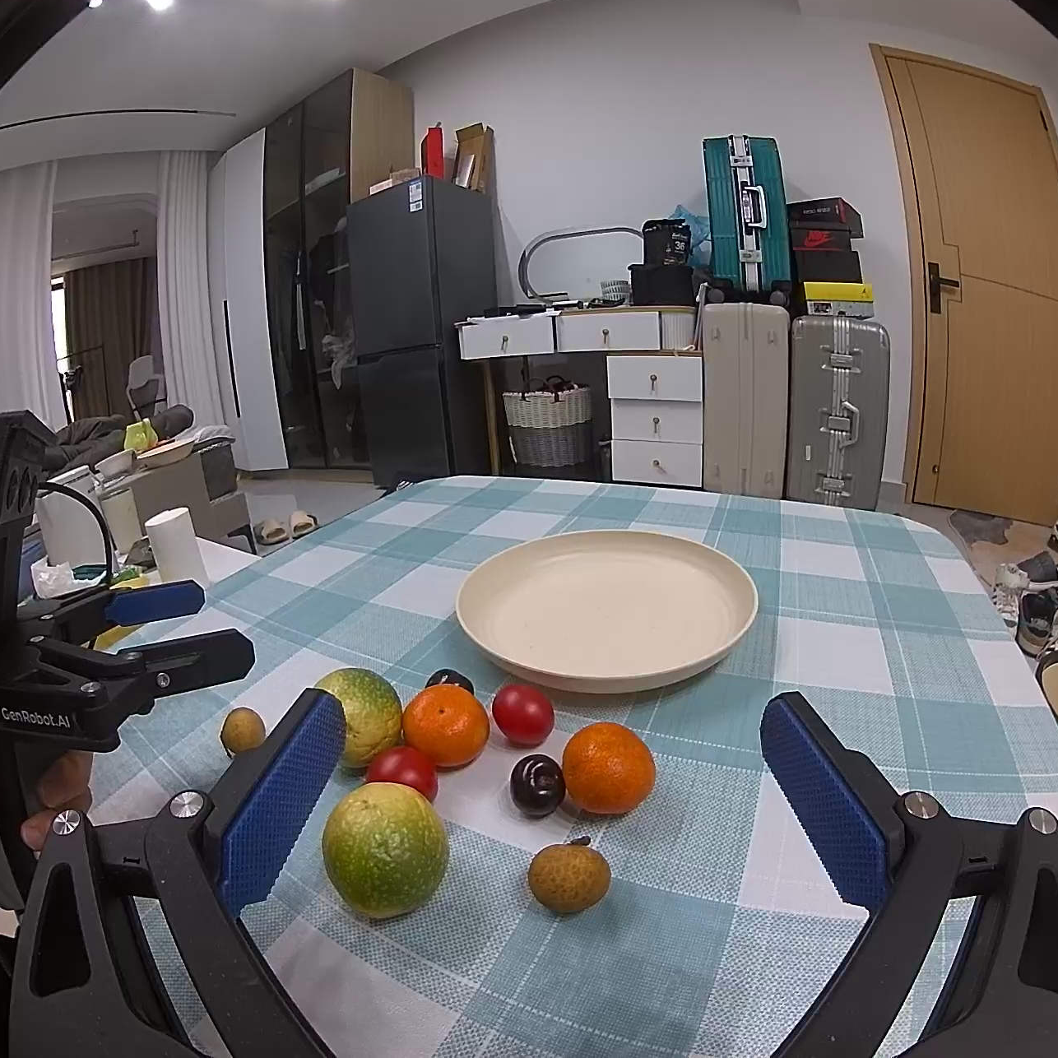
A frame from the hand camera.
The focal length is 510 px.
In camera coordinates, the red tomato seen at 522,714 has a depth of 24.0 centimeters.
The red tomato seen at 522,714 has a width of 3.4 centimeters.
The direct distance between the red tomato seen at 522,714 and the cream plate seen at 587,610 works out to 13.5 centimeters.
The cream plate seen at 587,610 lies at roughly 36.4 centimeters from the camera.
